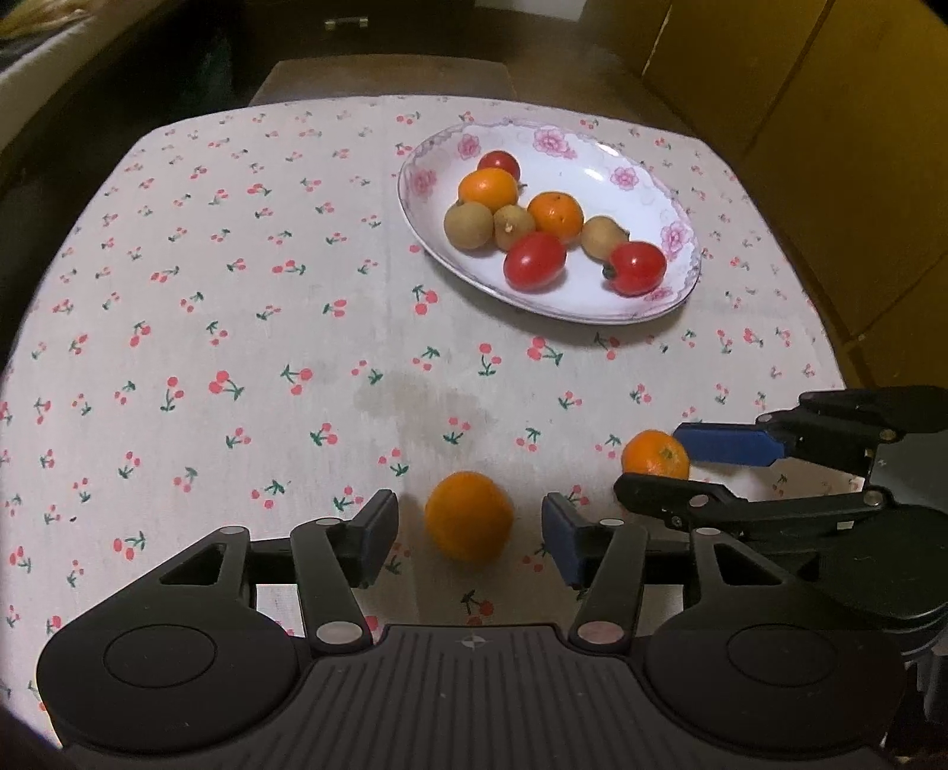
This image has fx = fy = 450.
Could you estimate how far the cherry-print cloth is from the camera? 201 millimeters
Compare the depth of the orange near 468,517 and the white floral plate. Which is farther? the white floral plate
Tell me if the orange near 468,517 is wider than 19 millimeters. yes
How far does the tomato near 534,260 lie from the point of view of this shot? 217 millimeters
